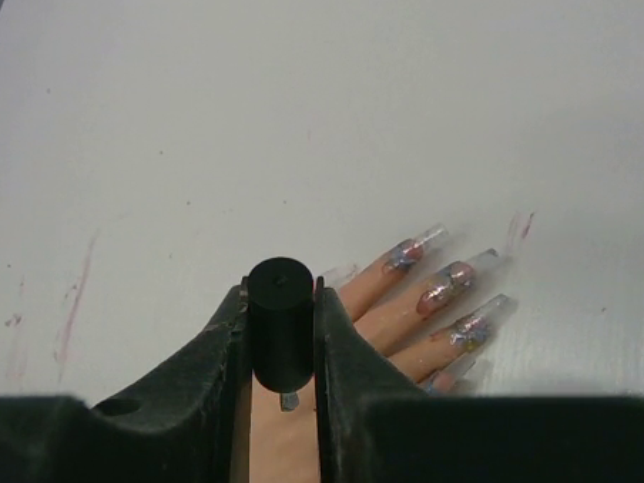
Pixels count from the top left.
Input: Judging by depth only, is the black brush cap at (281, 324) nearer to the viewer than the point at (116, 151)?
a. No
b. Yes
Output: b
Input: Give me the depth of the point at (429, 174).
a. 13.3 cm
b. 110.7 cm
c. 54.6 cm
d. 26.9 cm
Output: d
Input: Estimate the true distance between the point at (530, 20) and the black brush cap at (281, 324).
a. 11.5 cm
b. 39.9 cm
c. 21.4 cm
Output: c
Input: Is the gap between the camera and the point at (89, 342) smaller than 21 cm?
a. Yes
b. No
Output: b
